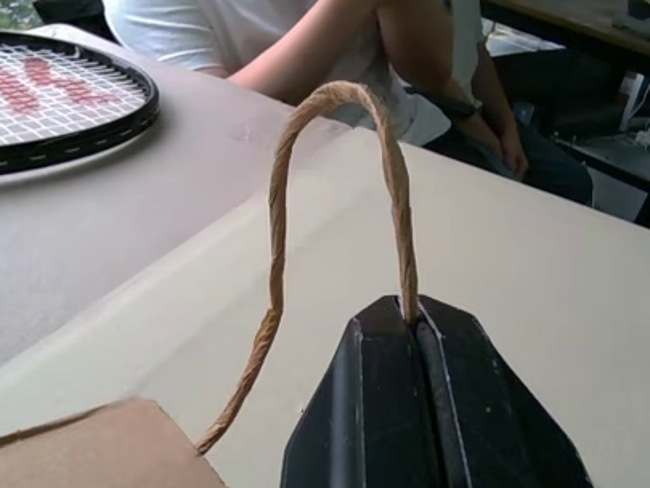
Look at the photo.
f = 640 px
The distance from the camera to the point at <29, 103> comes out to 47.5 centimeters.
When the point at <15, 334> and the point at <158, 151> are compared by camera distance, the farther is the point at <158, 151>.
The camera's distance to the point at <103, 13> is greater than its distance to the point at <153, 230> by 37.9 centimeters.
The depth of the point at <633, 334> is 38.0 centimeters.
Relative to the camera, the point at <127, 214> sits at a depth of 39.8 centimeters.
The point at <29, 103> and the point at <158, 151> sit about 9.8 centimeters from each other.
